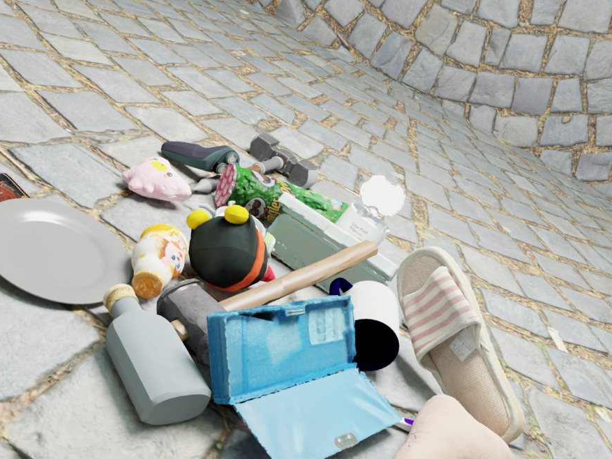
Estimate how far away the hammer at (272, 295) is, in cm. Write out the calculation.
Edges: (176, 331), (375, 246)
True span parallel to the image plane: about 26.1 cm
Span in pixels = sqrt((375 - 176)^2 + (331 - 246)^2) = 216 px
Focal length: about 640 px
Depth = focal length * true span / span in pixels = 640 * 26.1 / 216 = 77.3 cm
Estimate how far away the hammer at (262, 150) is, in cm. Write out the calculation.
Edges: (193, 185), (317, 179)
True span parallel to the image plane: about 22.1 cm
Span in pixels = sqrt((317 - 193)^2 + (185 - 179)^2) = 124 px
Depth = focal length * true span / span in pixels = 640 * 22.1 / 124 = 114.1 cm
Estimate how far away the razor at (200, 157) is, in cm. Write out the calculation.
Edges: (160, 152), (239, 160)
True span parallel to the image plane: about 13.2 cm
Span in pixels = sqrt((239 - 160)^2 + (160 - 152)^2) = 79 px
Depth = focal length * true span / span in pixels = 640 * 13.2 / 79 = 106.9 cm
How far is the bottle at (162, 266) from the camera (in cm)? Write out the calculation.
Edges: (156, 224), (156, 297)
True span parallel to the image plane: about 8.7 cm
Span in pixels = 297 - 224 = 73 px
Depth = focal length * true span / span in pixels = 640 * 8.7 / 73 = 76.3 cm
